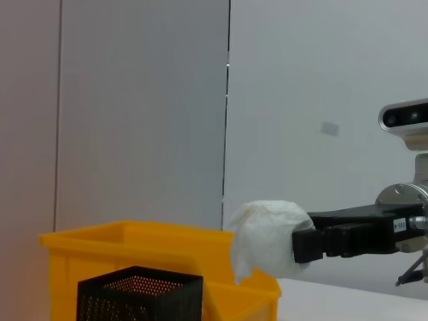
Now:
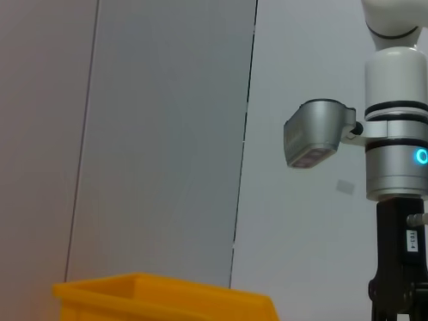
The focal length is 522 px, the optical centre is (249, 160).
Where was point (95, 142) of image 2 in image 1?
[73, 92]
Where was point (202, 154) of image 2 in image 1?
[184, 102]
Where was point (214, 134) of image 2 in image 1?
[196, 82]
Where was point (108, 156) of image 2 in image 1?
[87, 106]
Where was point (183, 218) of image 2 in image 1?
[169, 166]
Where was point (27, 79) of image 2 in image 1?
out of view
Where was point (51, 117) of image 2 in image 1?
[25, 67]
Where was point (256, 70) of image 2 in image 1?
[236, 13]
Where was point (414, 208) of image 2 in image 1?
moved
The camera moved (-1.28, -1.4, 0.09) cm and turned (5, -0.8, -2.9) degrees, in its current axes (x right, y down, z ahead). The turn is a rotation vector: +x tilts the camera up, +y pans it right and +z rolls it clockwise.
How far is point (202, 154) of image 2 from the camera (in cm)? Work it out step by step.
Same point in image 1: (184, 102)
Lens distortion: small
Corrected for the turn = (184, 102) rotated by (-5, 0.8, 2.9) degrees = (194, 145)
Shift in y = 145 − 154 = -9 px, too small to triangulate
Depth ≈ 85.0 cm
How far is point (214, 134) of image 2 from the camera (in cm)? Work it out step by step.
Same point in image 1: (196, 82)
Lens distortion: small
Corrected for the turn = (196, 82) rotated by (-5, 0.8, 2.9) degrees = (207, 126)
Shift in y = 126 − 134 = -8 px, too small to triangulate
Depth ≈ 88.2 cm
